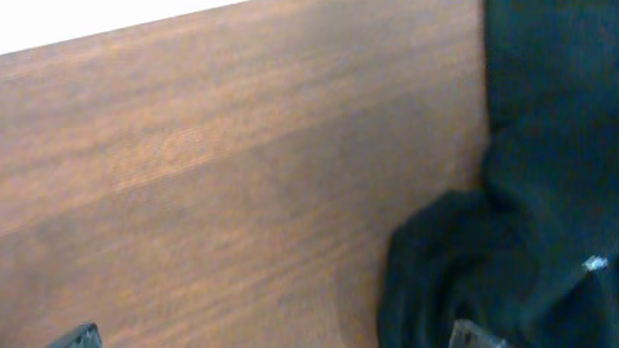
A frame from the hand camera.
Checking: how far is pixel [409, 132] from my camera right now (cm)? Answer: ~33 cm
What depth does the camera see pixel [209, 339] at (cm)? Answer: ~22 cm
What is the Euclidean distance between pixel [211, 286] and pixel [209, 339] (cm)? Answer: ~3 cm
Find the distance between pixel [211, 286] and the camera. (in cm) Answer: ~24 cm
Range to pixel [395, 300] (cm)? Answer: ~24 cm
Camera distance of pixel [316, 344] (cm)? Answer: ~23 cm
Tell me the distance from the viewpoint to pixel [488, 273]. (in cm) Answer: ~25 cm
